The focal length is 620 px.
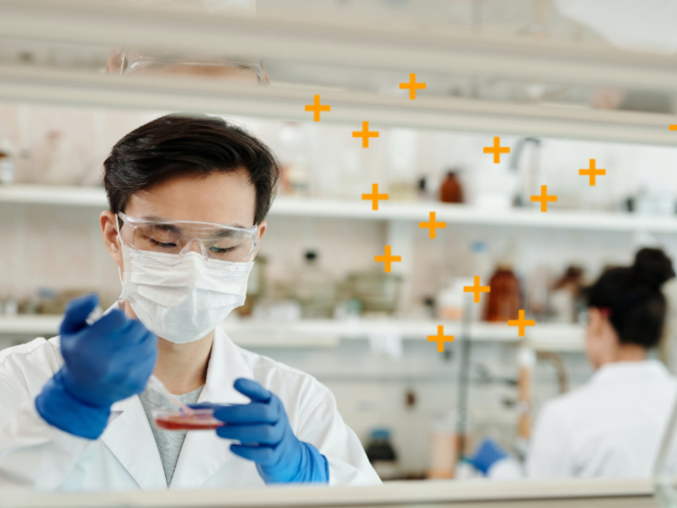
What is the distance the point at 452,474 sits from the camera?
2646 millimetres

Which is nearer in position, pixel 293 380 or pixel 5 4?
pixel 5 4

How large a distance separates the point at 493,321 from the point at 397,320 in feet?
1.53

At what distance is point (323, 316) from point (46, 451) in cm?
200

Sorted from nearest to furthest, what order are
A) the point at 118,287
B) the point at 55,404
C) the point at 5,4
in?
the point at 5,4
the point at 55,404
the point at 118,287

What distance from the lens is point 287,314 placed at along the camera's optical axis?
8.27 feet

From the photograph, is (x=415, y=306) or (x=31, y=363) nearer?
(x=31, y=363)

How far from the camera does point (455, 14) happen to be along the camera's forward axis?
518mm

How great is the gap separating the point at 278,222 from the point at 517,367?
4.35 ft

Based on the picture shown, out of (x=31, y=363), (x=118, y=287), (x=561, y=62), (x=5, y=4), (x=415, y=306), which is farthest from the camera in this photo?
(x=415, y=306)

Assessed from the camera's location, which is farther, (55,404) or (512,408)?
(512,408)

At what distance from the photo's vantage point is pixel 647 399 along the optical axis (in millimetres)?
1925

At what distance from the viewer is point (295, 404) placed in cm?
100

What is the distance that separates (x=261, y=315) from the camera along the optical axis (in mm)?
2509

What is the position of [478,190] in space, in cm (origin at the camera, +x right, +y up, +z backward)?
(60, 27, -270)

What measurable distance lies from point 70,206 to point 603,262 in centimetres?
245

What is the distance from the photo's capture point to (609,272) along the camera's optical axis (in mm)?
2063

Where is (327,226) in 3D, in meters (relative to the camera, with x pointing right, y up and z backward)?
(-0.05, 0.12, -2.70)

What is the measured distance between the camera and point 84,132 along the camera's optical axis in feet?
8.16

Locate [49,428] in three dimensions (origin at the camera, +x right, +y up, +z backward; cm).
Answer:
(-30, -18, -65)

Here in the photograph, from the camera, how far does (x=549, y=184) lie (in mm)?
2935

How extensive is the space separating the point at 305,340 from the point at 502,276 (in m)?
0.96

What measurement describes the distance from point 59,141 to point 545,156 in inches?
84.1
